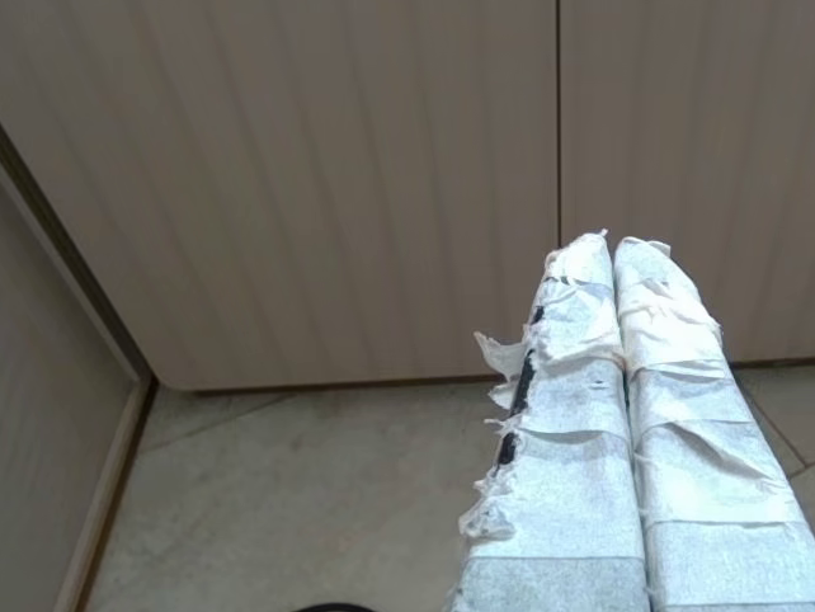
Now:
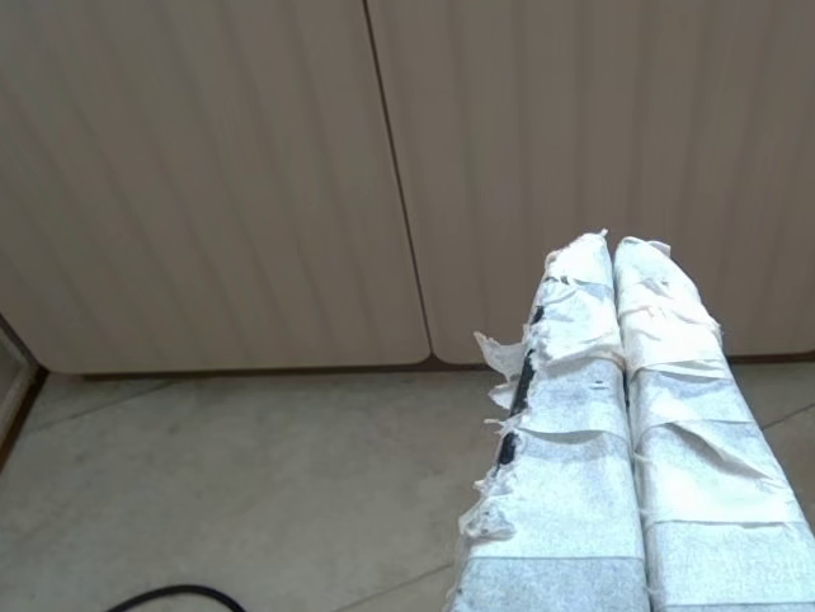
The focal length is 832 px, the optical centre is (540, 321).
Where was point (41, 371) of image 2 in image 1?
[153, 388]
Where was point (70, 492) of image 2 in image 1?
[198, 511]
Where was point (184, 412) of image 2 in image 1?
[303, 426]
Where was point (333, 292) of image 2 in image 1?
[470, 301]
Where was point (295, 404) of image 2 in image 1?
[415, 415]
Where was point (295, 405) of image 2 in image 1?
[416, 416]
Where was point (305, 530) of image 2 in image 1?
[445, 543]
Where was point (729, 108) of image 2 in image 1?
out of view
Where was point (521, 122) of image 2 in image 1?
[691, 126]
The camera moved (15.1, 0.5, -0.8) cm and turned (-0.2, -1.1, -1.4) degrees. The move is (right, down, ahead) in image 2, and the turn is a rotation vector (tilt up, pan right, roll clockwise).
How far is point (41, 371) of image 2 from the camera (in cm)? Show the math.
Match in image 1: (153, 388)
Lens distortion: small
With the camera's turn undone = (153, 388) rotated by (0.2, 1.1, 1.4) degrees = (171, 375)
Disparity in x = 171 − 41 = 130 px
Pixels from centre = 171 − 540 = -369 px
Depth = (focal length × move right − pixels from centre × move ahead) / disparity = (832 × 15.1 − (-369) × (-0.8)) / 130 = (12563.2 − 295.2) / 130 = 12268 / 130 = 94.4 cm
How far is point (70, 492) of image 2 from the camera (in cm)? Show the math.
Match in image 1: (198, 511)
Lens distortion: small
With the camera's turn undone = (198, 511) rotated by (0.2, 1.1, 1.4) degrees = (212, 498)
Disparity in x = 212 − 70 = 142 px
Pixels from centre = 212 − 540 = -328 px
Depth = (focal length × move right − pixels from centre × move ahead) / disparity = (832 × 15.1 − (-328) × (-0.8)) / 142 = (12563.2 − 262.4) / 142 = 12300.8 / 142 = 86.6 cm
